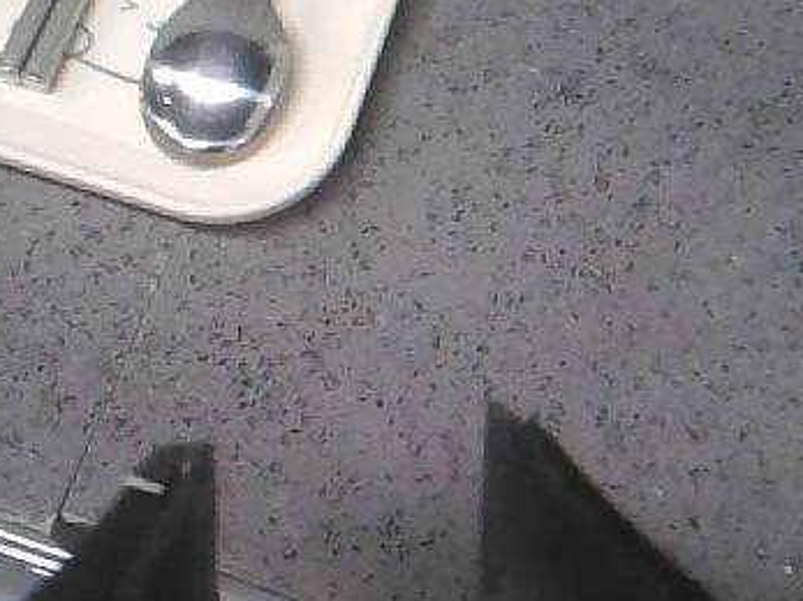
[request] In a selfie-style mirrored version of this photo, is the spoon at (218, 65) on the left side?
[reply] No
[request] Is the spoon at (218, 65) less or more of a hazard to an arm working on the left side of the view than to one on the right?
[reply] More
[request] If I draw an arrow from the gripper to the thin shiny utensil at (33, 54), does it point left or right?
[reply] Left
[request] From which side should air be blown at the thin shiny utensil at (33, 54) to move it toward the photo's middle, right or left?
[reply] Left
